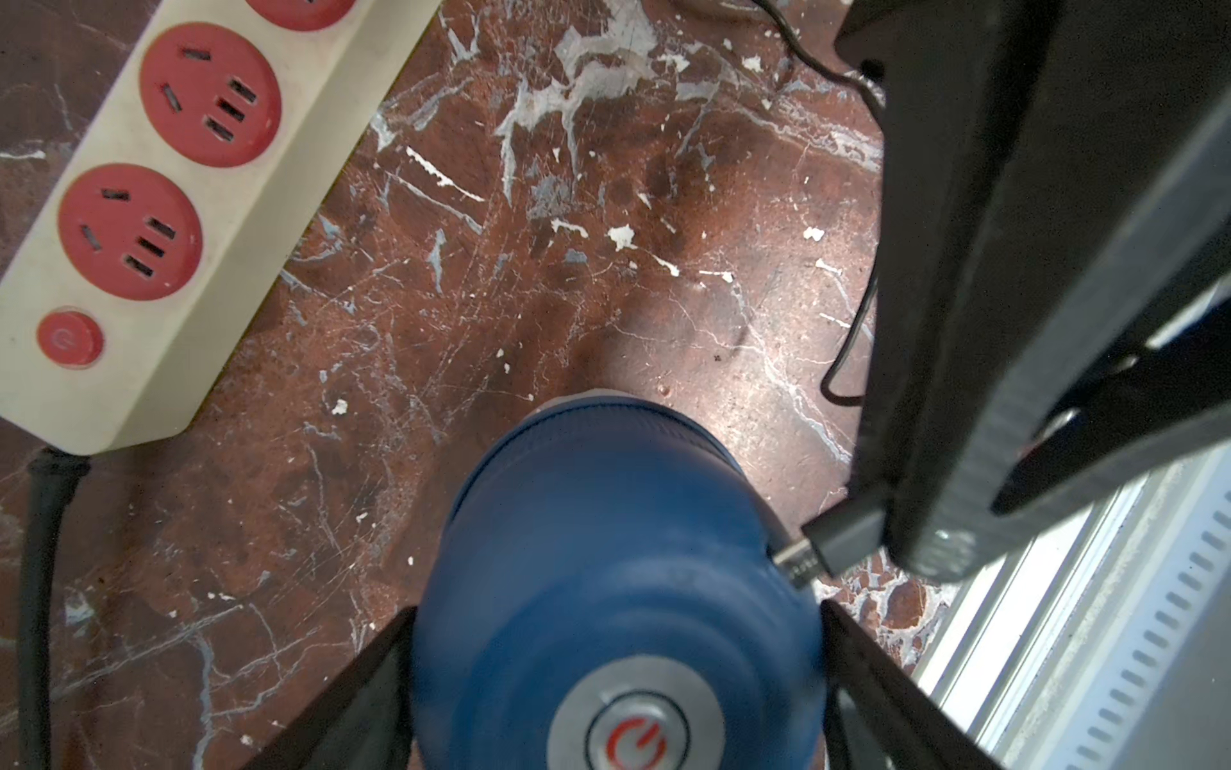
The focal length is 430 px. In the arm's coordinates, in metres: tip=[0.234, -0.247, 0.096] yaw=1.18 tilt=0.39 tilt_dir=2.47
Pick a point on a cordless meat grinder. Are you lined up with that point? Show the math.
Cordless meat grinder: at (619, 532)
Going straight down, the gripper lands at: (612, 627)
Gap right in the picture ≈ -0.001 m
Gap up in the picture ≈ 0.029 m
Picture right, in the arm's axes = (cos(yaw), sin(yaw)) = (cos(1.18), sin(1.18)) = (0.381, 0.925)
Picture up, in the arm's axes = (-sin(yaw), cos(yaw)) = (-0.925, 0.381)
Move = gap right × picture right + gap up × picture up = -0.001 × (0.381, 0.925) + 0.029 × (-0.925, 0.381) = (-0.027, 0.010) m
New position = tip + move = (0.234, -0.247) + (-0.027, 0.010) = (0.207, -0.237) m
Length of the move = √((-0.027)² + 0.010²) = 0.029 m
Lined up (within 0.02 m)? 0.029 ≥ 0.02, so no
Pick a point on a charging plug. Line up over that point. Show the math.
Charging plug: at (823, 543)
Going straight down, the gripper lands at: (612, 627)
Gap right in the picture ≈ 0.032 m
Gap up in the picture ≈ 0.027 m
Picture right, in the arm's axes = (cos(yaw), sin(yaw)) = (cos(1.18), sin(1.18)) = (0.381, 0.925)
Picture up, in the arm's axes = (-sin(yaw), cos(yaw)) = (-0.925, 0.381)
Move = gap right × picture right + gap up × picture up = 0.032 × (0.381, 0.925) + 0.027 × (-0.925, 0.381) = (-0.013, 0.040) m
New position = tip + move = (0.234, -0.247) + (-0.013, 0.040) = (0.221, -0.207) m
Length of the move = √((-0.013)² + 0.040²) = 0.042 m
Lined up to begin with (within 0.02 m)? 0.042 ≥ 0.02, so no
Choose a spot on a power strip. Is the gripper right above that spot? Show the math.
Power strip: at (133, 221)
Going straight down, the gripper lands at: (612, 627)
Gap right in the picture ≈ -0.135 m
Gap up in the picture ≈ 0.091 m
Picture right, in the arm's axes = (cos(yaw), sin(yaw)) = (cos(1.18), sin(1.18)) = (0.381, 0.925)
Picture up, in the arm's axes = (-sin(yaw), cos(yaw)) = (-0.925, 0.381)
Move = gap right × picture right + gap up × picture up = -0.135 × (0.381, 0.925) + 0.091 × (-0.925, 0.381) = (-0.136, -0.090) m
New position = tip + move = (0.234, -0.247) + (-0.136, -0.090) = (0.098, -0.337) m
Length of the move = √((-0.136)² + (-0.090)²) = 0.163 m
Lined up (within 0.02 m)? 0.163 ≥ 0.02, so no
